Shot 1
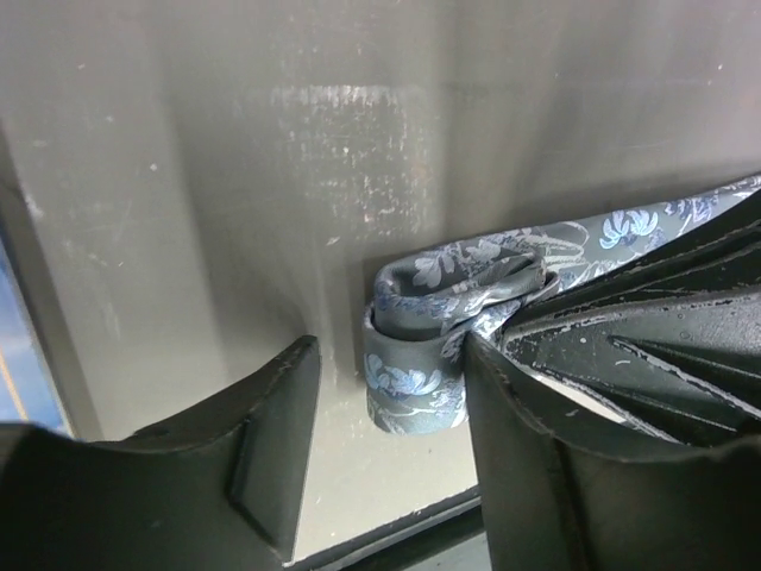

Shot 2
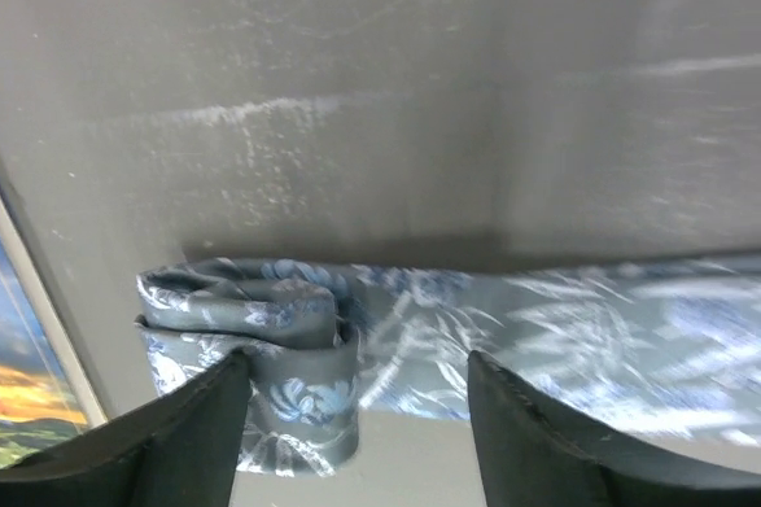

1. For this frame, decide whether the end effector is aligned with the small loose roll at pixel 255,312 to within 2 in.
yes
